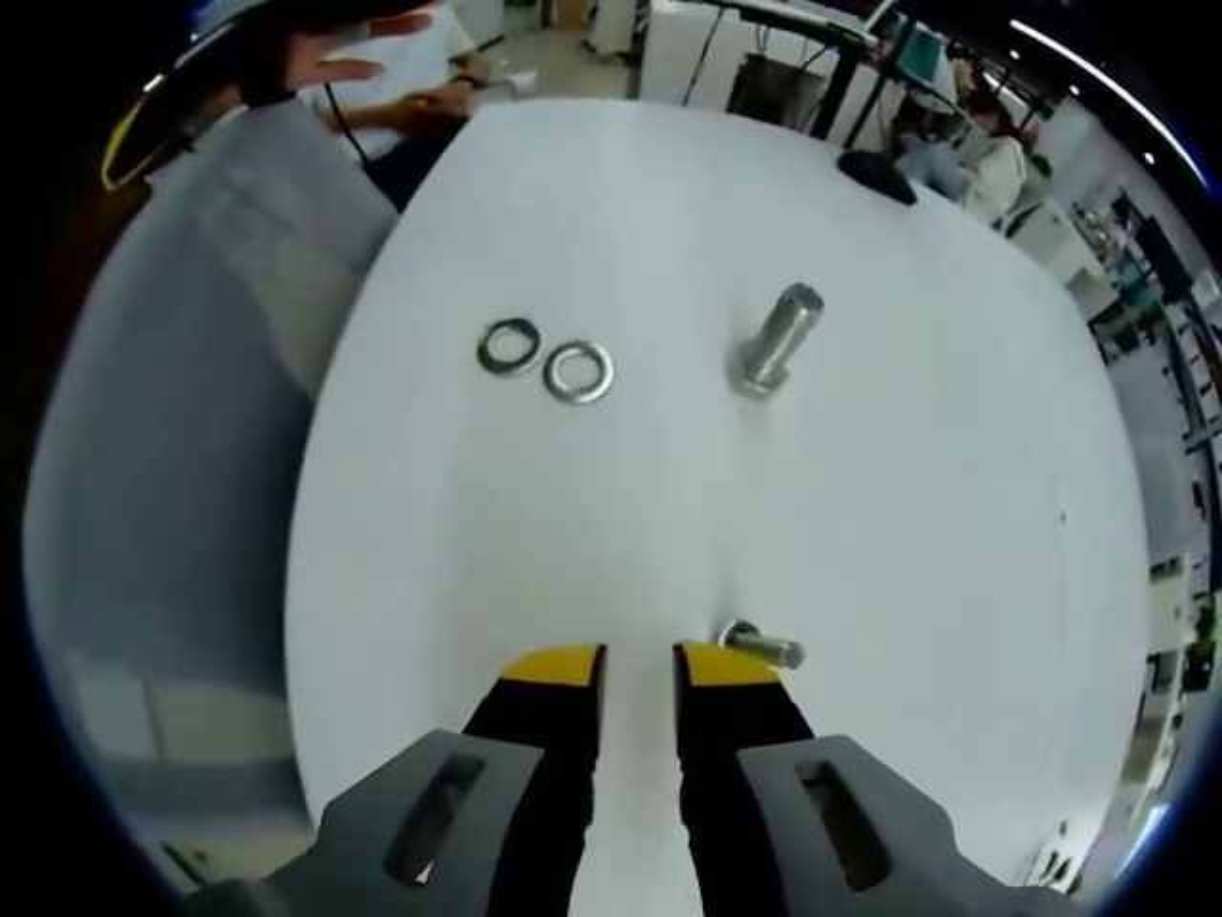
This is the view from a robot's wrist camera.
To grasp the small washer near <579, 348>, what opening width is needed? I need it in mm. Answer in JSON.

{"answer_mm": 34}

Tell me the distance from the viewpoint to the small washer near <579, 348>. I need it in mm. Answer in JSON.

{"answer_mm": 200}

